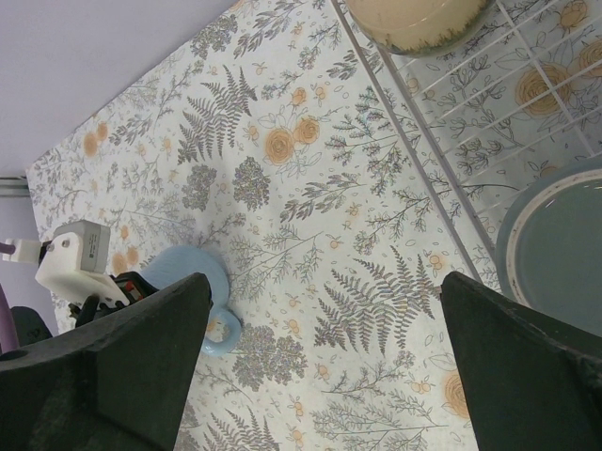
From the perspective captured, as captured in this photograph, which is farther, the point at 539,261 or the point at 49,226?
the point at 49,226

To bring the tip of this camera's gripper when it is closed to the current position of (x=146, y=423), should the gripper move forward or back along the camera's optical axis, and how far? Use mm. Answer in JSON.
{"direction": "back", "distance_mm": 49}

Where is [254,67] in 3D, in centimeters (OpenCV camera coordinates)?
(-5.2, -18.1, 47.0)

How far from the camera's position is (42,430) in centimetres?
6.6

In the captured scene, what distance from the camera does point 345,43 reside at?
15.78 inches

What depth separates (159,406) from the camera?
10.7 centimetres

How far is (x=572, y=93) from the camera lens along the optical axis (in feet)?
0.957

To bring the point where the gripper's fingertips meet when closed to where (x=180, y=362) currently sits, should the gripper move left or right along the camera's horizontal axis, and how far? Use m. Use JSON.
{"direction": "left", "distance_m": 0.045}

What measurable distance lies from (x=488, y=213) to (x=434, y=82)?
125 mm

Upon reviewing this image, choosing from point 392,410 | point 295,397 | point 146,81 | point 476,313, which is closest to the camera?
point 476,313

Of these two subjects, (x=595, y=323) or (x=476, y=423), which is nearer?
(x=476, y=423)

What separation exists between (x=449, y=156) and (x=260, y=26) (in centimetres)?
26.4

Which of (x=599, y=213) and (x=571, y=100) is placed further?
(x=571, y=100)

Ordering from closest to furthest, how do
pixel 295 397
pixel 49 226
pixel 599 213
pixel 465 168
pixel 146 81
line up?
pixel 599 213 → pixel 465 168 → pixel 295 397 → pixel 146 81 → pixel 49 226

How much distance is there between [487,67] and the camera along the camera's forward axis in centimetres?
32.5

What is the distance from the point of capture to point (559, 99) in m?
0.295

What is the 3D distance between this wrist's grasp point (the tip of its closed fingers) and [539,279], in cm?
12.4

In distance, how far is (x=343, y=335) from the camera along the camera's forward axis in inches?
16.63

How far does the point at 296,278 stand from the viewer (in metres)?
0.454

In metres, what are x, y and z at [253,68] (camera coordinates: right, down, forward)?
(-0.054, -0.180, 0.471)

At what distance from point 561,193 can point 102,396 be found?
0.205 m

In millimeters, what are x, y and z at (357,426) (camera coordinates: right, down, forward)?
(60, 211, 419)

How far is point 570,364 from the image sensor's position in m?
0.067

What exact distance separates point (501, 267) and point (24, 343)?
280 millimetres

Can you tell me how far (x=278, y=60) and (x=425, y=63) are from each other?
6.61 inches

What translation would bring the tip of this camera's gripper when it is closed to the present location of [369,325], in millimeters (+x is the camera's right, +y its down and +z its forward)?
(60, 81, 256)

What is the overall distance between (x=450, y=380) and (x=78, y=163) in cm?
65.9
